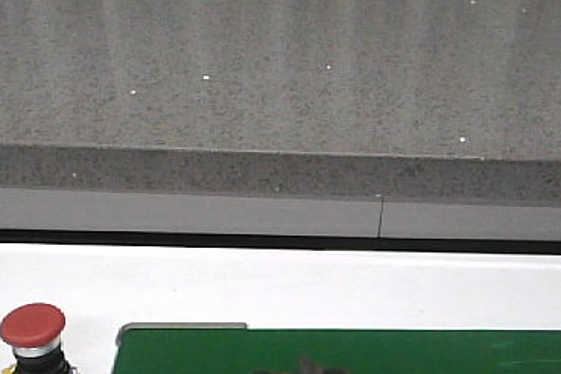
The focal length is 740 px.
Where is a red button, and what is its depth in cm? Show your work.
Location: (34, 324)
Edge pixels: (0, 325), (63, 325)
Apparent span = 63 - 0 = 63 px
Physical span ≈ 3.7 cm
Distance from the camera = focal length × physical span / apparent span = 740 × 3.7 / 63 = 43.5 cm
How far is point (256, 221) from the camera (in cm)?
64.6
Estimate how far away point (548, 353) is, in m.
0.455
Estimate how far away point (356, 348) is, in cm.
45.6
